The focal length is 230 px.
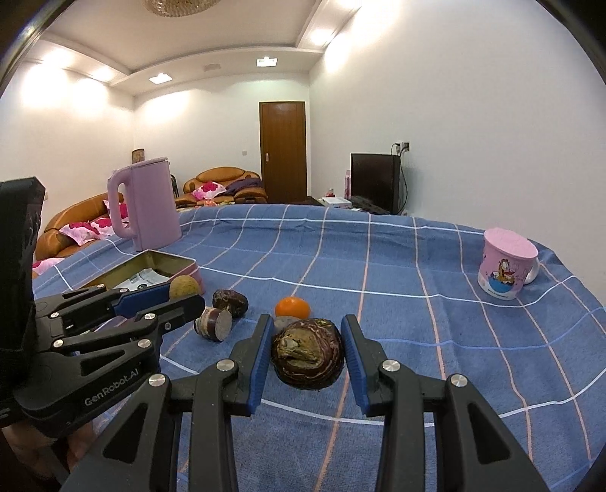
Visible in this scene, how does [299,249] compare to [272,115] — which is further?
[272,115]

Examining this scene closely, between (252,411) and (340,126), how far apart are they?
3.089m

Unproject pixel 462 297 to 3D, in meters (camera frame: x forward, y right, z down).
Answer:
(0.274, 0.223, 0.052)

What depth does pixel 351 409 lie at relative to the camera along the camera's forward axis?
152mm

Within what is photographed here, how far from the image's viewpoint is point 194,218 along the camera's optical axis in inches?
22.26

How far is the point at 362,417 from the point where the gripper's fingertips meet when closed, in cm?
9.4

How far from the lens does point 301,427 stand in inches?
5.49

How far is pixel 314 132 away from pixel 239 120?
141.9 cm

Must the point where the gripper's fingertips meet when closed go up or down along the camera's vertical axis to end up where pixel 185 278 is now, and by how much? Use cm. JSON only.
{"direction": "up", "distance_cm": 2.3}

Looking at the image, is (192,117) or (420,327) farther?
(192,117)

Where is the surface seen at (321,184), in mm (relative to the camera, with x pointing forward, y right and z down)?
(3755, 266, -1279)

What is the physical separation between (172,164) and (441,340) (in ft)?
15.505

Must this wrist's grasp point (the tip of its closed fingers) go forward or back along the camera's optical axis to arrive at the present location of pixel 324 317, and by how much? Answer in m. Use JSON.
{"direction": "forward", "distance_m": 0.131}

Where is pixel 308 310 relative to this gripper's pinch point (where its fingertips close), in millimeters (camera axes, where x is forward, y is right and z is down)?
(114, 2, 16)

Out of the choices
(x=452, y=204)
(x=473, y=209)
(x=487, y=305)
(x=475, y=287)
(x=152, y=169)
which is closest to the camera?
(x=487, y=305)

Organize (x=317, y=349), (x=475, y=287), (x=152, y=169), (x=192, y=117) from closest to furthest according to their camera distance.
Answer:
(x=317, y=349) → (x=475, y=287) → (x=152, y=169) → (x=192, y=117)

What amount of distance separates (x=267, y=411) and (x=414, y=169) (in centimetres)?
167.6

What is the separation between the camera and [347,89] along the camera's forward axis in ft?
7.043

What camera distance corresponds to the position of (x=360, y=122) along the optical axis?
2.064 metres

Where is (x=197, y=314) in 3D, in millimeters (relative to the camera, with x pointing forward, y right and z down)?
(148, -76, 38)

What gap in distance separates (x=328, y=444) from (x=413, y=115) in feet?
5.795

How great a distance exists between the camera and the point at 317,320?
0.380ft

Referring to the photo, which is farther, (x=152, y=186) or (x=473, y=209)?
(x=473, y=209)

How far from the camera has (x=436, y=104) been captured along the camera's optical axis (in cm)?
101.0

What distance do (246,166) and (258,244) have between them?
13.343 ft

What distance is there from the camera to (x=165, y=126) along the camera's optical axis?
329.1 centimetres

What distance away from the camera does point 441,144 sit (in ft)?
3.588
